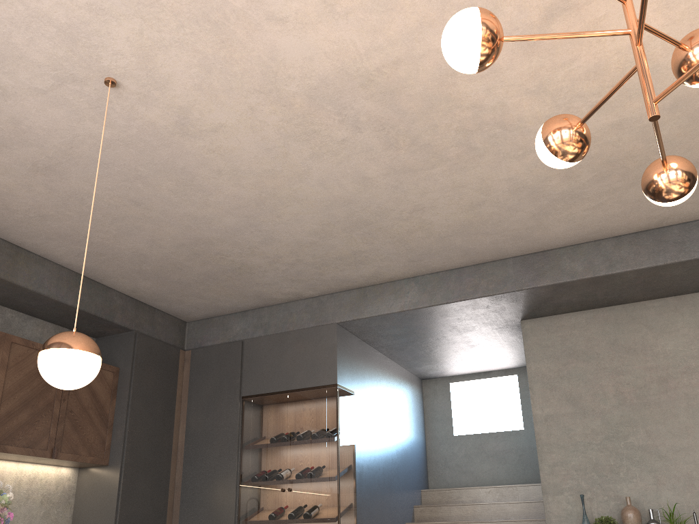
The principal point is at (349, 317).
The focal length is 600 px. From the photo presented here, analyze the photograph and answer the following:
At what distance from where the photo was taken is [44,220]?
4.21m

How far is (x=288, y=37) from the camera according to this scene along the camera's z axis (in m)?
2.72

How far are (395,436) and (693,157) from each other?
3827 millimetres

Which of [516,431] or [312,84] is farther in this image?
[516,431]

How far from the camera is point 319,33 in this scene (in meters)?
2.70

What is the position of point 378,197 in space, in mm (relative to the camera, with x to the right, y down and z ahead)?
(193, -799, 4019)

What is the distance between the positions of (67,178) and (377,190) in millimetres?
1943

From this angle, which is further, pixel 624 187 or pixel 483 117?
pixel 624 187

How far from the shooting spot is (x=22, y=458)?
4.61 m

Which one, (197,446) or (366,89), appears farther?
(197,446)

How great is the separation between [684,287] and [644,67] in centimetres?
356

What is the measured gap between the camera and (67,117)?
10.5ft

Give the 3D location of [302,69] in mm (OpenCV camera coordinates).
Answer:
(-229, -1194, 2910)

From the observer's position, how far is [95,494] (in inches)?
202

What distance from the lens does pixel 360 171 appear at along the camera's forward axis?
373cm

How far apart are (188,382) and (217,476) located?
3.32 ft

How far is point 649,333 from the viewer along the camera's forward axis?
4992 mm

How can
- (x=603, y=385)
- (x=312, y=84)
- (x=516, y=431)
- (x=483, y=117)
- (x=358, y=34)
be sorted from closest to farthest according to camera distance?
1. (x=358, y=34)
2. (x=312, y=84)
3. (x=483, y=117)
4. (x=603, y=385)
5. (x=516, y=431)

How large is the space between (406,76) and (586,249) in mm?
2408

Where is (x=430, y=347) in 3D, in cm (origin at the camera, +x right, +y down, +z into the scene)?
(83, 31, 622)

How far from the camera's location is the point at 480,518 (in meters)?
6.16

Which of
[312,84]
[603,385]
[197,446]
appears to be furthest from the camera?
[197,446]

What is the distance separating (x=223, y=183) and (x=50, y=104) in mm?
1060
